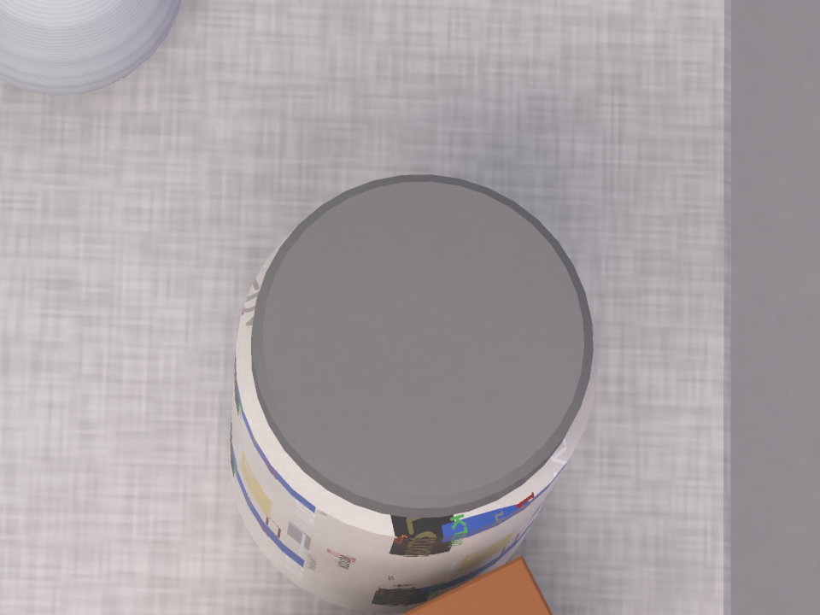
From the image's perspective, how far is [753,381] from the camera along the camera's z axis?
177.8cm

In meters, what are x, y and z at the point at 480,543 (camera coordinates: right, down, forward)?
(0.014, 0.048, 0.724)

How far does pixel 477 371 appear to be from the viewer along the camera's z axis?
686 millimetres

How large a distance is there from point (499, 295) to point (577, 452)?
134 millimetres

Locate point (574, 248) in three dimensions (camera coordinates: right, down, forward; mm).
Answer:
(38, -14, 828)

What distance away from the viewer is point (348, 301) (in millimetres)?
687

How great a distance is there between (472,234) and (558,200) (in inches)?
5.55

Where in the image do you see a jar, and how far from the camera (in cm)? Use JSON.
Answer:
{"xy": [407, 390], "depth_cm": 68.4}

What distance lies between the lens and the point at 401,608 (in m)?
0.793

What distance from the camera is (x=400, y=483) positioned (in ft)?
2.231

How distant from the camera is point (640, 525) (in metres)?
0.814

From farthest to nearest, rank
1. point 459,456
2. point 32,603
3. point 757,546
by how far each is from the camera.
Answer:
point 757,546 > point 32,603 > point 459,456

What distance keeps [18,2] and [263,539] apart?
130 millimetres

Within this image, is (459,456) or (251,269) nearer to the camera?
(459,456)

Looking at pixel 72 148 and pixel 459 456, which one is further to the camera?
pixel 72 148

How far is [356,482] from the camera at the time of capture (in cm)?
68.0

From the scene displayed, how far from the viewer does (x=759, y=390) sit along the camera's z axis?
5.830ft

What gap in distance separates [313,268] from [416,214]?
23 mm
